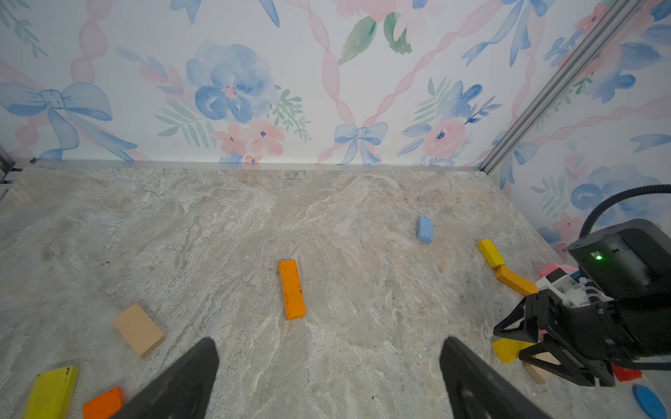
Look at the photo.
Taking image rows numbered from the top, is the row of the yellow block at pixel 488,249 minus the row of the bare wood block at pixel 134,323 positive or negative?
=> negative
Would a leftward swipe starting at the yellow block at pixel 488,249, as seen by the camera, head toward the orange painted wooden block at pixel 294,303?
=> yes
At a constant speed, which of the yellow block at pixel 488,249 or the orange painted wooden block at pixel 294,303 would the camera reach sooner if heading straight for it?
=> the orange painted wooden block
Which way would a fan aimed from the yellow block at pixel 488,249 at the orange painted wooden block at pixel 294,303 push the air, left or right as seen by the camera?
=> left
